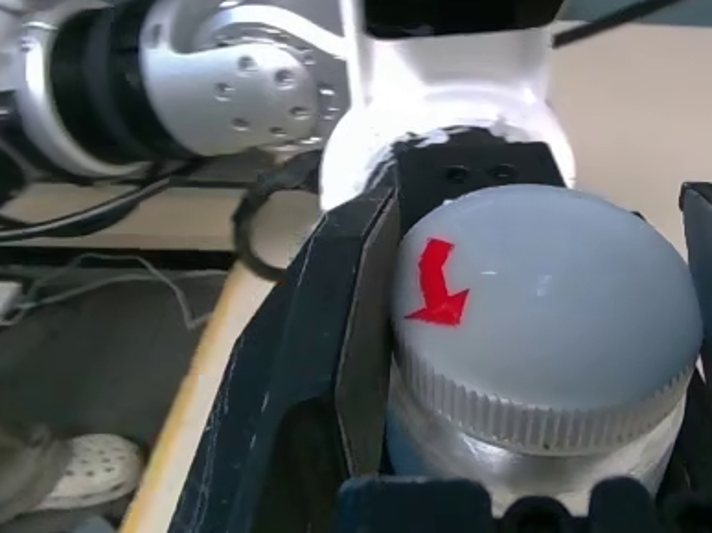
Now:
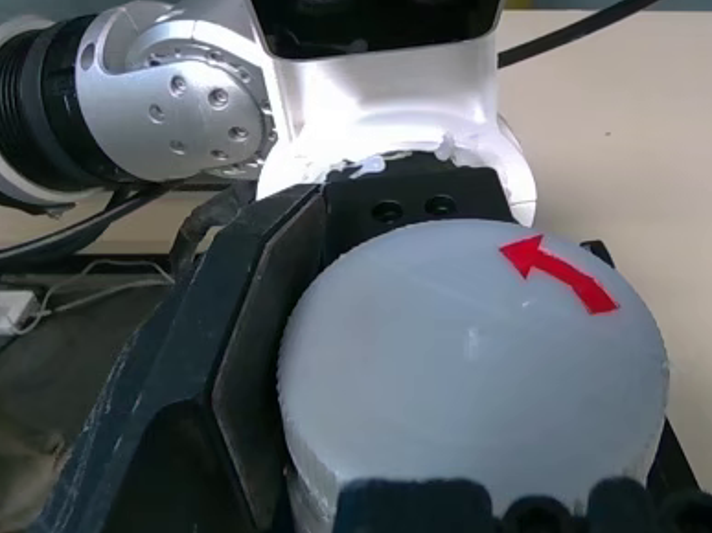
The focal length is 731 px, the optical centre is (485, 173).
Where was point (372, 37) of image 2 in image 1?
[443, 23]
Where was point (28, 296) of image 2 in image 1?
[13, 288]
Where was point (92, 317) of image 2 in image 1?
[77, 310]
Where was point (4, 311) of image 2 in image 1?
out of view
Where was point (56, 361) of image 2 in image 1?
[39, 353]
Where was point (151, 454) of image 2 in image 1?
on the gripper
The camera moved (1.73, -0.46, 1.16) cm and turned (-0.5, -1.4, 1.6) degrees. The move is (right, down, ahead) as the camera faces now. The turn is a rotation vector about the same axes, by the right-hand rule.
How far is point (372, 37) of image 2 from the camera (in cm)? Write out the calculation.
In image 1: (443, 23)
Lens distortion: small
Corrected for the turn = (443, 23) rotated by (0.5, 1.4, -1.6) degrees = (457, 18)
Parallax in x = 457 - 372 = 85 px
Pixels from centre = 457 - 485 = -28 px
Depth = (focal length · move right - pixels from centre · move ahead) / parallax = (731 · 1.73 - (-28) · 1.16) / 85 = (1264.63 - (-32.48)) / 85 = 1297.11 / 85 = 15.3 cm
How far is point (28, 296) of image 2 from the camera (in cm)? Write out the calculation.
In image 1: (13, 288)
Lens distortion: small
Corrected for the turn = (13, 288) rotated by (0.5, 1.4, -1.6) degrees = (42, 292)
Parallax in x = 42 - 28 = 14 px
Pixels from centre = 42 - 485 = -443 px
Depth = (focal length · move right - pixels from centre · move ahead) / parallax = (731 · 1.73 - (-443) · 1.16) / 14 = (1264.63 - (-513.88)) / 14 = 1778.51 / 14 = 127.0 cm
